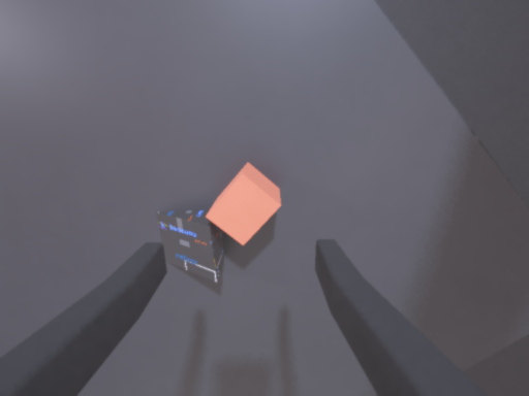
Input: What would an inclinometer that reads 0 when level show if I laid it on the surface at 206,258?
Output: 32°
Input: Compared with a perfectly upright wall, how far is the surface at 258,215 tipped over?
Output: 90°
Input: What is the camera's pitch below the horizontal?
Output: 72°
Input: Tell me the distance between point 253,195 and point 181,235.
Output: 3 inches
